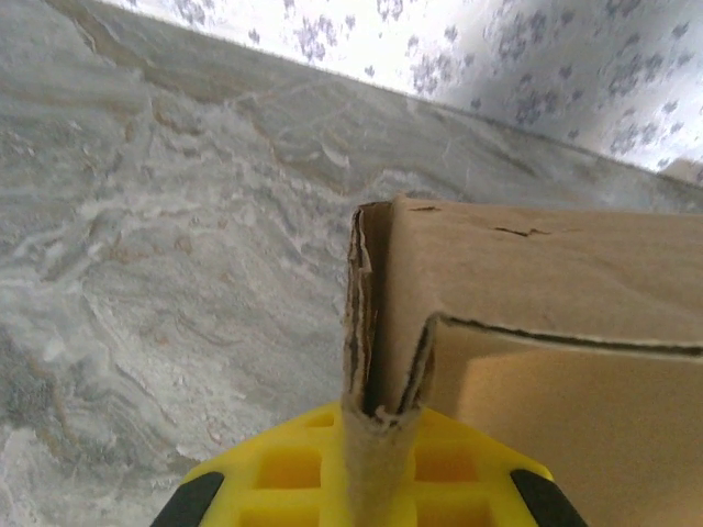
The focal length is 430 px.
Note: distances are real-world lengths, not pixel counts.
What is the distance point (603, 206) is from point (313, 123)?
0.316m

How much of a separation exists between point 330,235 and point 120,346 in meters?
0.176

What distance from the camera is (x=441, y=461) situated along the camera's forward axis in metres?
0.071

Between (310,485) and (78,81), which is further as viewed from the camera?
(78,81)

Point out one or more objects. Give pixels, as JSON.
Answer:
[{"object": "doubled side wall", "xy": [379, 331]}]

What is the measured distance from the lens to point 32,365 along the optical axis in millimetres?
276

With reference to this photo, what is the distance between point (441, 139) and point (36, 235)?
0.357 m

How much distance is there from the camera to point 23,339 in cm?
28.0

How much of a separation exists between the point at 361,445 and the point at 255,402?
0.812 feet

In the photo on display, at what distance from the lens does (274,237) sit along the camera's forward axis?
351mm

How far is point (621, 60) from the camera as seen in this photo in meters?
0.383

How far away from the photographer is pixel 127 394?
282mm

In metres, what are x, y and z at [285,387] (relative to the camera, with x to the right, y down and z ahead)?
(-0.051, 0.088, 0.307)

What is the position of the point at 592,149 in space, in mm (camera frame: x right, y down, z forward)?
(266, -129, 482)

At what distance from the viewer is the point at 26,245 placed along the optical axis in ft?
0.994

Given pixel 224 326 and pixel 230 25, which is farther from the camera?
pixel 230 25

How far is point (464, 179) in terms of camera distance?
16.66 inches

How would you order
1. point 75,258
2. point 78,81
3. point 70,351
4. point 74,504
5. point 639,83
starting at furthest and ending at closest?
point 639,83, point 78,81, point 75,258, point 70,351, point 74,504
